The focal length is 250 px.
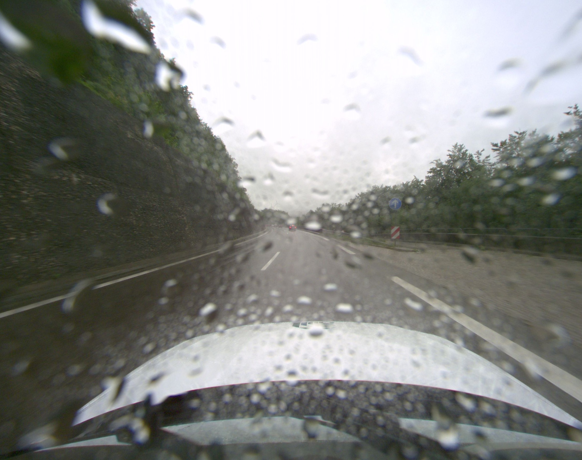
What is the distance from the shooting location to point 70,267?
8.10 meters

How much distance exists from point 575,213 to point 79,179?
24.0 meters

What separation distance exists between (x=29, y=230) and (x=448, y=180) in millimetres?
42779

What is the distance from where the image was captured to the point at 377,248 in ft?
51.5

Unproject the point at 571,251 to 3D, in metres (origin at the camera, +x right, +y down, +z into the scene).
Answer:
(12.17, 0.92, 10.12)

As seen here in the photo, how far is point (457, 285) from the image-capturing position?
19.5 feet

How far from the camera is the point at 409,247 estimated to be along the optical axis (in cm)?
1510

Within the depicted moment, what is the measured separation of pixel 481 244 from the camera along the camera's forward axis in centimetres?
1556

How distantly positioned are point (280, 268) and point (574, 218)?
18.0m

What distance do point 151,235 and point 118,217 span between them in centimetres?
212

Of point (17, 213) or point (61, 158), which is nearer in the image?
point (17, 213)

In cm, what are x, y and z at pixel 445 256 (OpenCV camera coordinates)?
(727, 120, 1141)

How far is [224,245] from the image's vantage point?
20672mm

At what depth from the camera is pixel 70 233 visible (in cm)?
855

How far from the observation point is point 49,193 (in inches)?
322

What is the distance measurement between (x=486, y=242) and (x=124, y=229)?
19533 millimetres

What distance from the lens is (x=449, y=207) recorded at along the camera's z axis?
24251mm

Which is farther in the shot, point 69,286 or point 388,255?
point 388,255

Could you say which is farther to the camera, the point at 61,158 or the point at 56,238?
the point at 61,158

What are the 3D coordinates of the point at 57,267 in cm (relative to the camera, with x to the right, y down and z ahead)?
(-650, 102, 771)

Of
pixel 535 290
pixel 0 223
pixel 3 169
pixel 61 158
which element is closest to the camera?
pixel 535 290

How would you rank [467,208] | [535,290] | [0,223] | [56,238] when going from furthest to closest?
[467,208], [56,238], [0,223], [535,290]

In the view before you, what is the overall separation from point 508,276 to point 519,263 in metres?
3.11
